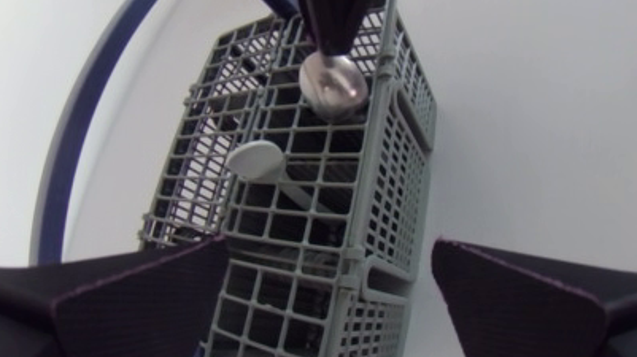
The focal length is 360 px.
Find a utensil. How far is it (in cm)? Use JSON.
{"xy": [332, 80], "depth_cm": 15.8}
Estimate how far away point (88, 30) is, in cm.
52.4
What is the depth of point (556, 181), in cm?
21.8
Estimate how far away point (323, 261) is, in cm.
15.1
